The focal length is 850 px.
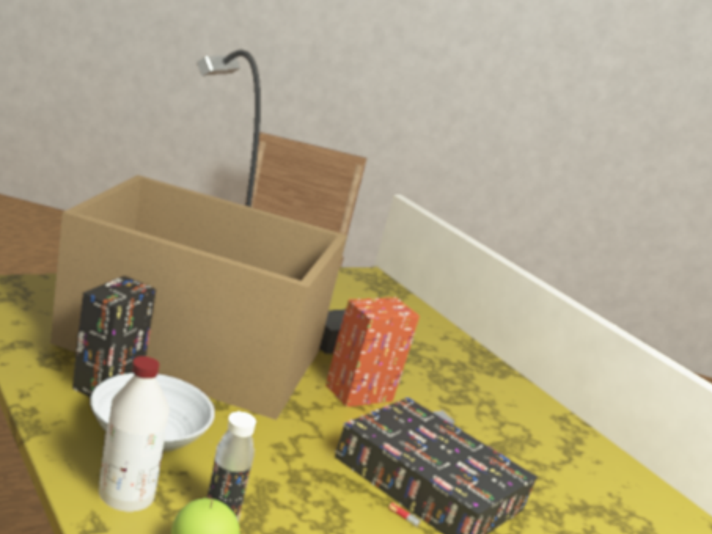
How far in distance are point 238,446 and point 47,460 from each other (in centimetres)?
26.4

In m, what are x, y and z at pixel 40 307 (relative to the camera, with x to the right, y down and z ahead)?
(-0.533, 0.066, 1.394)

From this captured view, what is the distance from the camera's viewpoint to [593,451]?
1.407 metres

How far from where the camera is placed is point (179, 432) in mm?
1148

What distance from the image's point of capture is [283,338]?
120.8 centimetres

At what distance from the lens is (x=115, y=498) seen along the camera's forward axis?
97.1 cm

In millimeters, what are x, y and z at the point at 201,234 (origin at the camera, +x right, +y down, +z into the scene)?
(-264, -56, 1455)

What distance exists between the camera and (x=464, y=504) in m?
1.069

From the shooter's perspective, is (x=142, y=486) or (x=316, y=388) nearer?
(x=142, y=486)

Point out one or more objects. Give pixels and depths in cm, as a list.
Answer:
- bottle [134, 440]: 94.1 cm
- box [436, 470]: 112.4 cm

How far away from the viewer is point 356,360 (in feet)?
4.317

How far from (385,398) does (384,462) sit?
24.5cm

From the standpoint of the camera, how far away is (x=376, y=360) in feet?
4.364

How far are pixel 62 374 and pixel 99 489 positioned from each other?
0.928ft

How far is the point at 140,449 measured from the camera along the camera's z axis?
0.948m

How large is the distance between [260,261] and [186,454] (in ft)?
1.409

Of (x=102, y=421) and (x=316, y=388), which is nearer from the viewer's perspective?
(x=102, y=421)

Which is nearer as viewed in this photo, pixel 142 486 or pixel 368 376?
pixel 142 486
